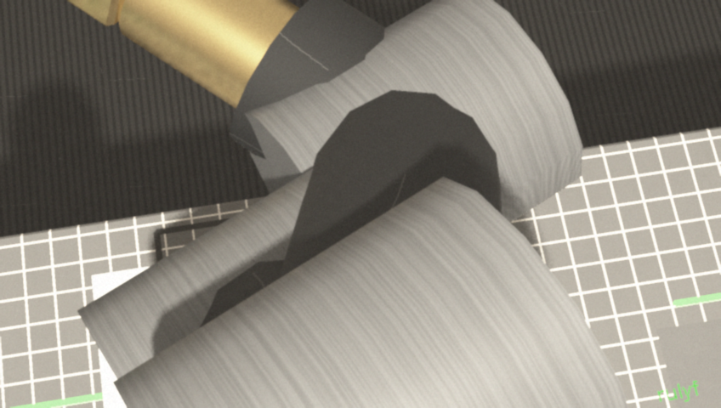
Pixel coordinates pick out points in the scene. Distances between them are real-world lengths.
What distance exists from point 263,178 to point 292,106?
7.6cm

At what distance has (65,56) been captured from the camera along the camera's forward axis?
6.004ft

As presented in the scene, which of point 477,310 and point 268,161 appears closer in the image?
point 477,310

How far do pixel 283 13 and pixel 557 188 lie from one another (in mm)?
144

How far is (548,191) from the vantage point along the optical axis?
0.575m

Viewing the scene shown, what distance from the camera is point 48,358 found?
2.288 ft

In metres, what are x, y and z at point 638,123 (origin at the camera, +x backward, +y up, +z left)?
(-1.790, 0.110, -0.380)

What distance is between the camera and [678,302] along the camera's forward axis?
0.709 metres

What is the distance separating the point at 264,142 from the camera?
56.1 centimetres

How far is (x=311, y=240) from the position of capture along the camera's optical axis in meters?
0.429

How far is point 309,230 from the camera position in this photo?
443 millimetres

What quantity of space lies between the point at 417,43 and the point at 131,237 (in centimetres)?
24.3

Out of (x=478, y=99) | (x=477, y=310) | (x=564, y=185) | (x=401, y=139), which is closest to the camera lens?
(x=477, y=310)

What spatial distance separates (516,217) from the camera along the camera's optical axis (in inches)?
22.61

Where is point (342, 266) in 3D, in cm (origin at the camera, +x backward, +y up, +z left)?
(-36.5, -1.7, 0.5)

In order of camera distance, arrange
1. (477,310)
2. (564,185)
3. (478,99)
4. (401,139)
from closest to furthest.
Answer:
(477,310), (401,139), (478,99), (564,185)

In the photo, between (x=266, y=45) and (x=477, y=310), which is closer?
(x=477, y=310)

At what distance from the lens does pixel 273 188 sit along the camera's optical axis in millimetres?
606

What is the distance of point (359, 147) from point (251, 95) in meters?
0.087

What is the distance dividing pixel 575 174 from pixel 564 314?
0.240 meters

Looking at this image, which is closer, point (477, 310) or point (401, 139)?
point (477, 310)

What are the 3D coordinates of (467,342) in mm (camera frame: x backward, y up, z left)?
(-342, -36, -28)

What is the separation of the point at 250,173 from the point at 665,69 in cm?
59.5
